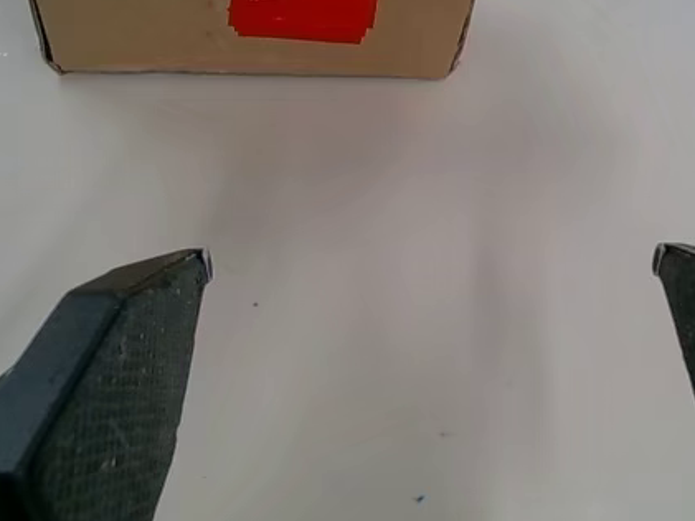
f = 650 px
- Of pixel (312, 106) and pixel (126, 376), which lies nearer to the camera? Use a full sentence.
- Out of pixel (312, 106) and pixel (126, 376), closest to the camera is pixel (126, 376).
- Which one is closer up, pixel (397, 432) or pixel (330, 12)? Use a full sentence.
- Between pixel (330, 12) and pixel (397, 432), the nearer to the camera turns out to be pixel (397, 432).
- Quick sanity check: pixel (408, 122) more than 11 cm out from the camera?
- yep
